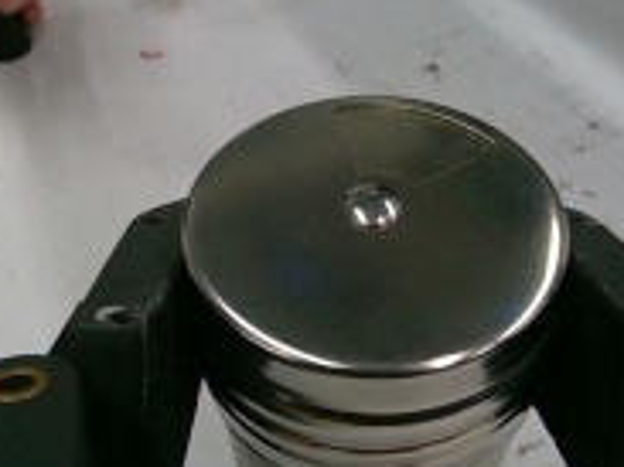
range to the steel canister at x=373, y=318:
6.7 centimetres
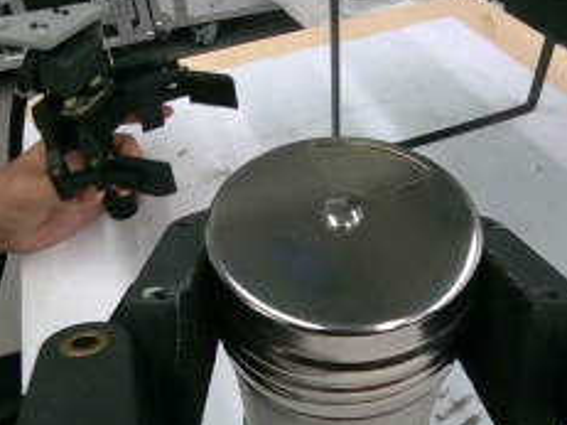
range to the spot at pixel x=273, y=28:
208.3 centimetres
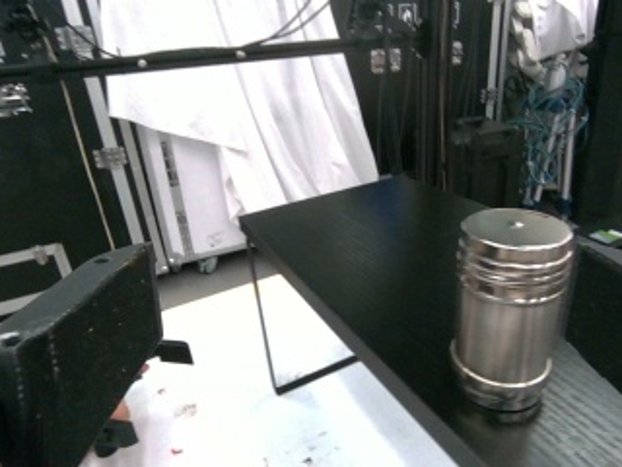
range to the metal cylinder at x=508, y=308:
15.8 centimetres
